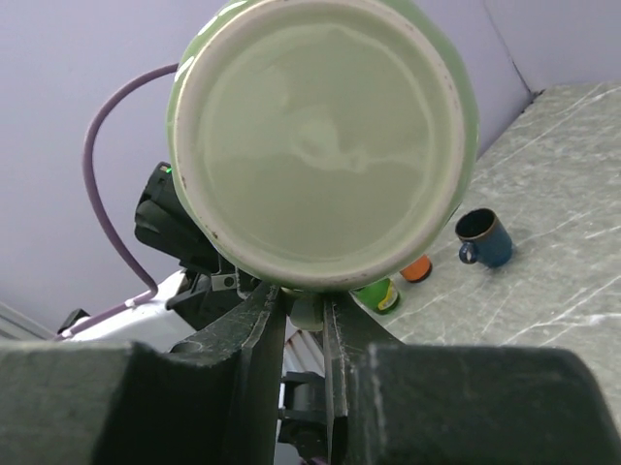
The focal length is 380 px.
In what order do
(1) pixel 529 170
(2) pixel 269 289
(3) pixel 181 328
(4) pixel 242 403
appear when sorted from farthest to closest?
1. (1) pixel 529 170
2. (3) pixel 181 328
3. (2) pixel 269 289
4. (4) pixel 242 403

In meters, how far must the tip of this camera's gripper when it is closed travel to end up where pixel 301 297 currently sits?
0.032

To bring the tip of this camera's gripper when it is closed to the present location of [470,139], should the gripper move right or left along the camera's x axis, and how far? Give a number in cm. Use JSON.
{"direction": "right", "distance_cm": 4.0}

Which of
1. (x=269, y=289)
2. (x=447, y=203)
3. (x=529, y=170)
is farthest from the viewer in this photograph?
(x=529, y=170)

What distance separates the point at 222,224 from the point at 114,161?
62.7 centimetres

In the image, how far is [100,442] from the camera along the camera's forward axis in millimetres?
32

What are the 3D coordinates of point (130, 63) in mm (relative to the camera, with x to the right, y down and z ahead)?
(-293, -262, 591)

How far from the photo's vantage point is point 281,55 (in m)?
0.083

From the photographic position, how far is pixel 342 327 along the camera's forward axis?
8.7 centimetres

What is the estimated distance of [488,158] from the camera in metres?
0.796

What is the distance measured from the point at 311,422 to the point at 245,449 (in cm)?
42.1

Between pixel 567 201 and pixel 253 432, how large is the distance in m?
0.660

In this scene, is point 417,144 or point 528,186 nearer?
point 417,144

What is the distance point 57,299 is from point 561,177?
0.881 m

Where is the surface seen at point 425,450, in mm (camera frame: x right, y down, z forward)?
(8, 17, 29)

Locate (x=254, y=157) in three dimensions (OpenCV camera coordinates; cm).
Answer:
(-1.5, -1.7, 9.0)

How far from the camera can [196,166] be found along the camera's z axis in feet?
0.294

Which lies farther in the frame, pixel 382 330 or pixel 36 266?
pixel 36 266

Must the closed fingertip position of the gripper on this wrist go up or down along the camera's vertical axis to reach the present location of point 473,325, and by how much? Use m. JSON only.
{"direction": "down", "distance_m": 0.120}

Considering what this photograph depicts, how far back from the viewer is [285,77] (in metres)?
0.084

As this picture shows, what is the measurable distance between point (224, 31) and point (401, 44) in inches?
1.47

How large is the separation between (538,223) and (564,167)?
12.6 centimetres

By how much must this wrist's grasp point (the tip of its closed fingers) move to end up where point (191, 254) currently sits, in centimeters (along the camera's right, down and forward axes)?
(-9.7, 0.1, 15.9)

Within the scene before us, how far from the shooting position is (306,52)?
0.083m

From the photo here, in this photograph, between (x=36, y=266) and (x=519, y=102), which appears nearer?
(x=36, y=266)

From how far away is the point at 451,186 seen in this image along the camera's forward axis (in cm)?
8.9

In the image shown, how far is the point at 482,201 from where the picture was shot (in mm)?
721
